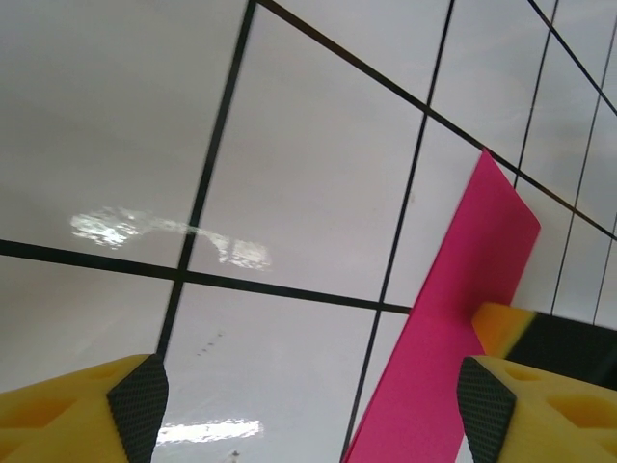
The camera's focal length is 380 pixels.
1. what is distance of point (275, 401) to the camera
Around 156mm
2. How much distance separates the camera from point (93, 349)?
Around 115mm
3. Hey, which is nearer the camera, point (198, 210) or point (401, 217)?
Point (198, 210)
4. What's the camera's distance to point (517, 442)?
Around 69mm
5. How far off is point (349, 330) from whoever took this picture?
Around 176mm
